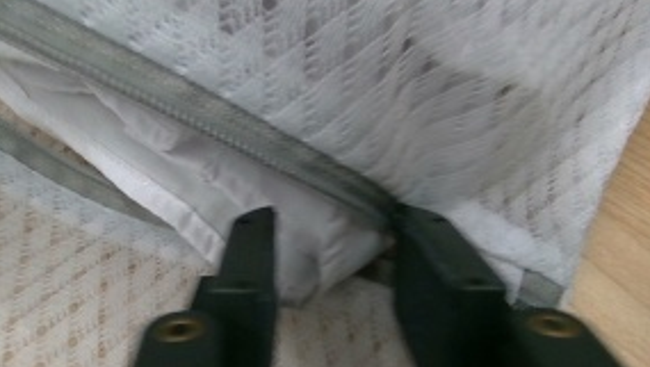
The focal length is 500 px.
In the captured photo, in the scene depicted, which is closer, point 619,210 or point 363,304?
point 363,304

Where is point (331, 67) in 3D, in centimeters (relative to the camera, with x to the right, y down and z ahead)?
(0.1, -1.9, 8.5)

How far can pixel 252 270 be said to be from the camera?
0.075m

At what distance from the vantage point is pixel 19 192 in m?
0.120

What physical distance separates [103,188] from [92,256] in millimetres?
18

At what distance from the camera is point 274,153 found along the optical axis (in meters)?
0.091

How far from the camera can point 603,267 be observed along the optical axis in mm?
123

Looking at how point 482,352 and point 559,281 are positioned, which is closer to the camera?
point 482,352

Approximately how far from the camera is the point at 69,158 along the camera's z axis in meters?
0.124

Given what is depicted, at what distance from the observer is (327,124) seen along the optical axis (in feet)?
0.290

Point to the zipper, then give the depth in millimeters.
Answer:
(158, 76), 89 millimeters

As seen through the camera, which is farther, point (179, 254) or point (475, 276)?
point (179, 254)

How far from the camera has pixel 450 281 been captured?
7.3 cm

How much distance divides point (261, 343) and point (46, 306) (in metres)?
0.081

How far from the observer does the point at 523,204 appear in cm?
10.1

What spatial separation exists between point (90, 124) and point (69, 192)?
0.018m

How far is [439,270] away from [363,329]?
0.028m

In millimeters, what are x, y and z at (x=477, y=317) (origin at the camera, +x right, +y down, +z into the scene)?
(22, 19, 72)
